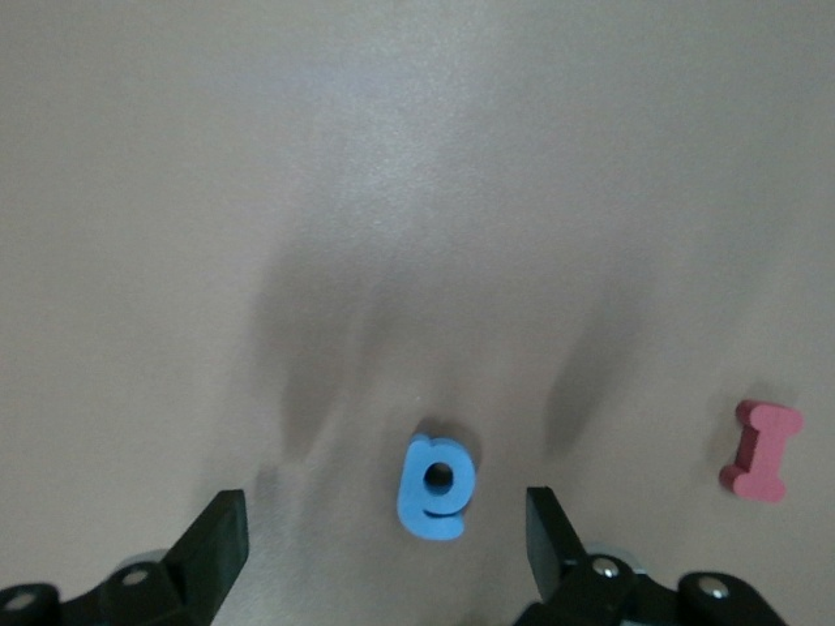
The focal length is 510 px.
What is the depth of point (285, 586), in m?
0.17
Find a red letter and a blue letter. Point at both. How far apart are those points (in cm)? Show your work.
Red letter: pixel (759, 450), depth ≈ 16.2 cm
Blue letter: pixel (433, 487), depth ≈ 17.0 cm
Difference across the image ≈ 10.7 cm
Depth difference = 17.0 - 16.2 = 0.8 cm
Distance = √(difference across the image² + depth difference²) = √(10.7² + 0.8²) = 10.7 cm
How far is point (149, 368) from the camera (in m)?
0.17
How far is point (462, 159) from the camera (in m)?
0.16
